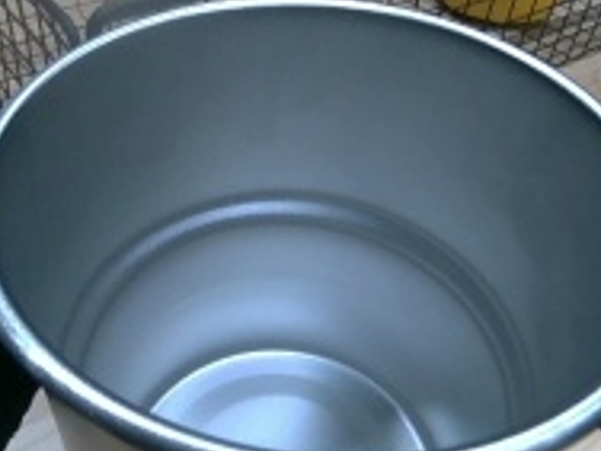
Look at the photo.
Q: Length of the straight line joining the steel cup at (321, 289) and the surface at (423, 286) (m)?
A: 0.019 meters.
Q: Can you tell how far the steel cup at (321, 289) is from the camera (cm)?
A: 12.7 centimeters.
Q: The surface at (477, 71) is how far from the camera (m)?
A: 0.095 meters.
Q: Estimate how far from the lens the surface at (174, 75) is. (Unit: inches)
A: 3.7 inches.
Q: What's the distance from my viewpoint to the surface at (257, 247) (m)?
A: 0.120 meters.
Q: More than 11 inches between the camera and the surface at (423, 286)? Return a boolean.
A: False
